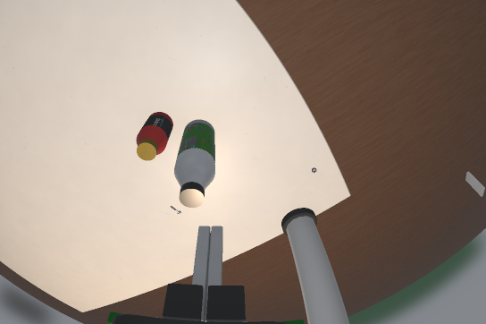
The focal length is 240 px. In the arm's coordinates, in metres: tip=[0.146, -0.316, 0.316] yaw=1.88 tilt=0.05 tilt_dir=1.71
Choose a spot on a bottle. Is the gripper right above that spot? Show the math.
Bottle: at (196, 162)
Spot straight below the gripper: (212, 97)
Gap right in the picture ~ -0.023 m
Gap up in the picture ~ -0.044 m
Picture right, in the arm's axes = (cos(yaw), sin(yaw)) = (cos(1.88), sin(1.88)) = (-0.304, 0.953)
Picture up, in the arm's axes = (-sin(yaw), cos(yaw)) = (-0.953, -0.304)
Move = gap right * picture right + gap up * picture up = -0.023 * (-0.304, 0.953) + (-0.044) * (-0.953, -0.304) = (0.049, -0.009) m
Target = tip + move = (0.146, -0.316) + (0.049, -0.009) = (0.195, -0.325) m
Distance to move = sqrt(0.049**2 + (-0.009)**2) = 0.050 m
Lined up (within 0.02 m)? 0.050 >= 0.02, so no
